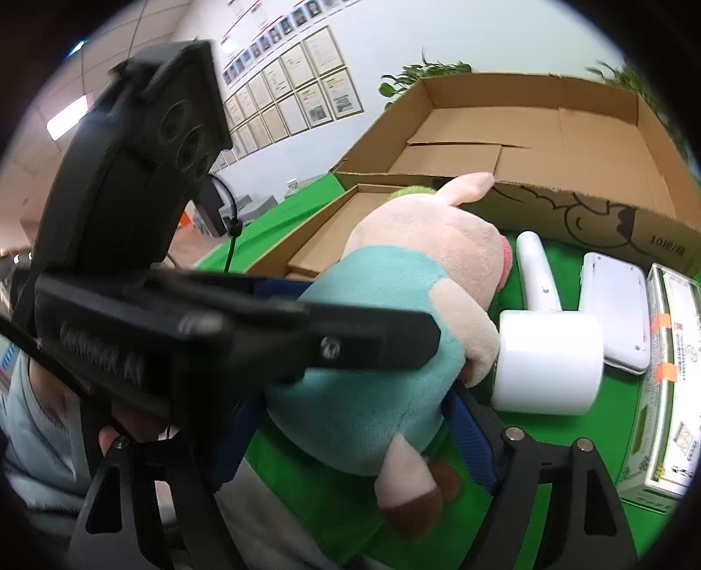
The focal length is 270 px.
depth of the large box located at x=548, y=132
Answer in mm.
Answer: 259 mm.
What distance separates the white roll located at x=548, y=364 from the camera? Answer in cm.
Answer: 9.7 cm.
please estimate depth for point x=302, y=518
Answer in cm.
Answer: 12.8 cm.
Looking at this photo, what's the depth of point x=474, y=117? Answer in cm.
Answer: 35.2 cm.
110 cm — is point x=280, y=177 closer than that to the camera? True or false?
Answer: False.
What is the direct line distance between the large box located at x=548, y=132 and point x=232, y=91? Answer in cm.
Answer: 230.0 cm.
